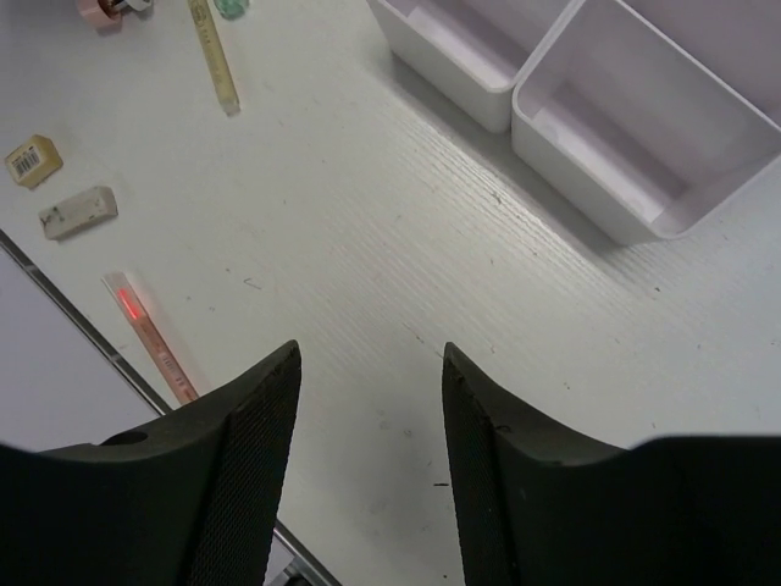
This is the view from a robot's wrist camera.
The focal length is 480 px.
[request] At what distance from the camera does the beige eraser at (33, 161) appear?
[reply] 330mm
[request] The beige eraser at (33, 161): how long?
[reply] 36mm
